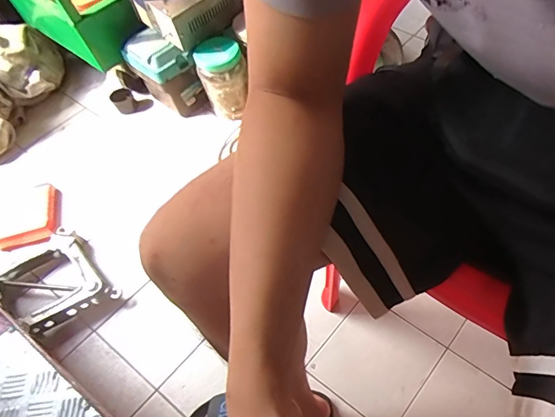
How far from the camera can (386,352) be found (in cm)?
76.6

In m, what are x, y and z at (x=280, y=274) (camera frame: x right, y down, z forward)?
(0.004, 0.047, 0.292)

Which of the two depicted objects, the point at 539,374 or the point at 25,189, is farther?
the point at 25,189

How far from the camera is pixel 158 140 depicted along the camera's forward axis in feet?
4.16

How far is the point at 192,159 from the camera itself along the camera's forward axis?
125.1 cm

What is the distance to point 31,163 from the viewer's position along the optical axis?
3.888 feet

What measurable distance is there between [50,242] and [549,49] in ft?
3.36

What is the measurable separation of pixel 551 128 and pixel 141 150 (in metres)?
1.11

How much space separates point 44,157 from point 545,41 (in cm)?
122.7

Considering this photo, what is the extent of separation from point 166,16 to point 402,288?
88.8 cm

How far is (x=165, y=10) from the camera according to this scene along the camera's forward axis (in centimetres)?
105.8

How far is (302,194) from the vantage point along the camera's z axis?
32.0cm

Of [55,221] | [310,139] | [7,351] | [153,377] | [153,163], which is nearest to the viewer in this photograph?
[310,139]

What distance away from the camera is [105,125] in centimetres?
130.7

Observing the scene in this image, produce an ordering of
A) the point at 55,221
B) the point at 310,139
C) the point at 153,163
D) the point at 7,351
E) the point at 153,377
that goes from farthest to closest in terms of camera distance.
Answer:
the point at 153,163 > the point at 55,221 > the point at 153,377 > the point at 7,351 > the point at 310,139

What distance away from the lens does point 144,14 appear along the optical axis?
115.1 cm

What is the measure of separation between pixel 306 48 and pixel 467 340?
66.4cm

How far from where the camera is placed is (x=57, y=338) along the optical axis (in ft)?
2.96

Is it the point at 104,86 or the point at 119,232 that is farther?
the point at 104,86

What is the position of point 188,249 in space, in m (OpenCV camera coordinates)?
(-0.068, 0.036, 0.363)

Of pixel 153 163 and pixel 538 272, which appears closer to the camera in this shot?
pixel 538 272

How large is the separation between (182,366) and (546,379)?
26.42 inches

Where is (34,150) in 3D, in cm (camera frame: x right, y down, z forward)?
(-58.6, -13.1, 121.7)
